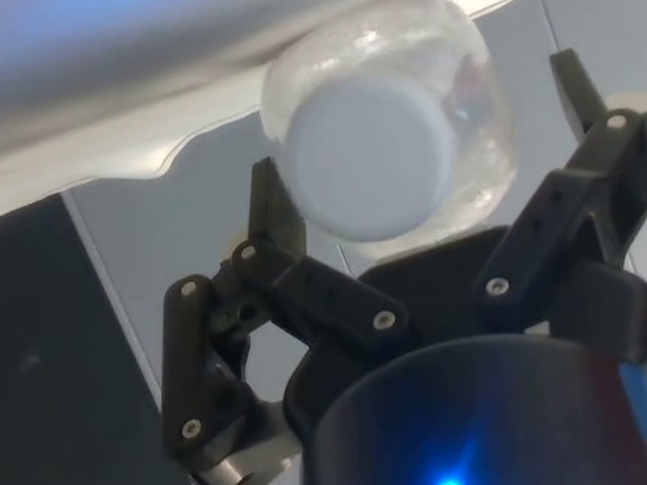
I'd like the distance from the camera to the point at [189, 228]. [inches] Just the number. 48.0
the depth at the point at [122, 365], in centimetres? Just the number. 123.6
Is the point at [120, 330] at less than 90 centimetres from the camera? no
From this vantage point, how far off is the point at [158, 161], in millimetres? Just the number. 577
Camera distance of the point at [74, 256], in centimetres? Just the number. 119.8
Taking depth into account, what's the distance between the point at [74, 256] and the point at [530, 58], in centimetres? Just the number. 71.3
